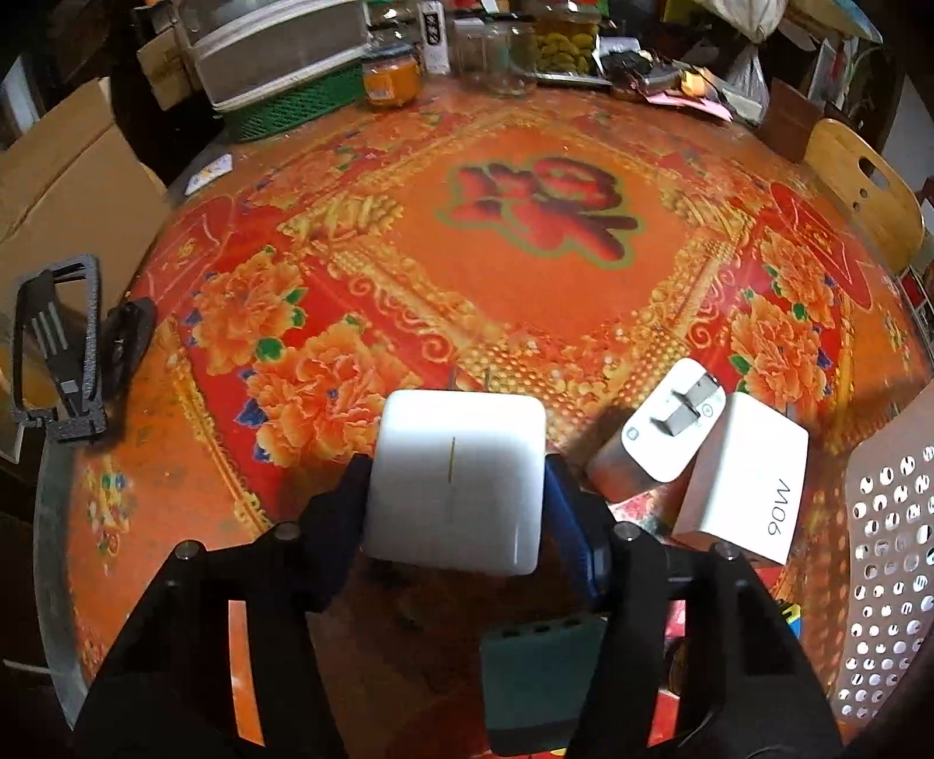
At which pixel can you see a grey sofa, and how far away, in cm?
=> Grey sofa not visible
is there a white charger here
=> Yes
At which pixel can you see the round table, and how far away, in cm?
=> (525, 291), 18 cm
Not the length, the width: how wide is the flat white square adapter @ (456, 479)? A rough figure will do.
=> Approx. 5 cm
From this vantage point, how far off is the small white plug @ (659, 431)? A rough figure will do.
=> Approx. 9 cm
